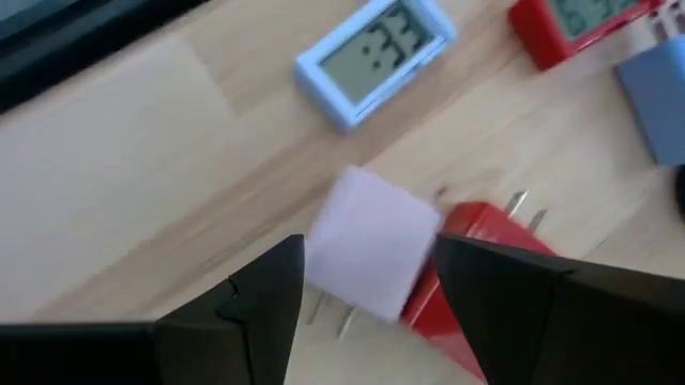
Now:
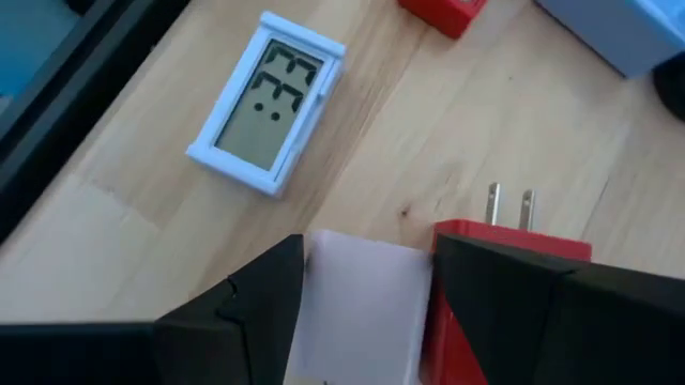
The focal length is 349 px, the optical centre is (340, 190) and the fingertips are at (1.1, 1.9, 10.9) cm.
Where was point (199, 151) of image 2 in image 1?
[307, 62]
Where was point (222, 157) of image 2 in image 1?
[322, 77]
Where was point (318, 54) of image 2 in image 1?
[433, 28]
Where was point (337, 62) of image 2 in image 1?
[444, 43]
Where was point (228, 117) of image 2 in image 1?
[339, 46]
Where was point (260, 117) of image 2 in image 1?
[364, 59]
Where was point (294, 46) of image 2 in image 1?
[416, 12]
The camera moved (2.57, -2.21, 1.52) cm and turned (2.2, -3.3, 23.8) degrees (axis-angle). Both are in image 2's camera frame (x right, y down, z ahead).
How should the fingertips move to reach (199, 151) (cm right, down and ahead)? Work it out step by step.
Same point in image 1: (307, 62)
Lens distortion: small
Without the rotation = (307, 62) rotated by (-2.2, 3.3, -23.8) degrees = (282, 97)
Disparity in x = 282 − 199 = 83 px
Pixels from centre = 282 − 340 = -58 px
Depth = (focal length × move right − pixels from centre × move ahead) ÷ disparity = (349 × 2.57 − (-58) × 1.52) ÷ 83 = (896.93 − (-88.16)) ÷ 83 = 985.09 ÷ 83 = 11.9 cm
Right of the camera = (x − centre x) × depth ÷ focal length = (199 − 340) × 11.9 ÷ 349 = -4.8 cm
Down from the camera = (y − centre y) × depth ÷ focal length = (151 − 190) × 11.9 ÷ 349 = -1.3 cm
Offset = (right, down, depth) − fingertips = (-4.8, -1.3, 11.9) − (1.1, 1.9, 10.9) = (-5.9, -3.2, 1.0) cm
Between the fingers? no
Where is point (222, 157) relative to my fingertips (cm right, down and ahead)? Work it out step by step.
Same point in image 1: (322, 77)
Lens distortion: small
Without the rotation = (322, 77) rotated by (-2.2, 3.3, -23.8) degrees = (301, 104)
Disparity in x = 301 − 222 = 79 px
Pixels from centre = 301 − 340 = -39 px
Depth = (focal length × move right − pixels from centre × move ahead) ÷ disparity = (349 × 2.57 − (-39) × 1.52) ÷ 79 = (896.93 − (-59.28)) ÷ 79 = 956.21 ÷ 79 = 12.1 cm
Right of the camera = (x − centre x) × depth ÷ focal length = (222 − 340) × 12.1 ÷ 349 = -4.1 cm
Down from the camera = (y − centre y) × depth ÷ focal length = (157 − 190) × 12.1 ÷ 349 = -1.1 cm
Offset = (right, down, depth) − fingertips = (-4.1, -1.1, 12.1) − (1.1, 1.9, 10.9) = (-5.2, -3.0, 1.2) cm
Between the fingers? no
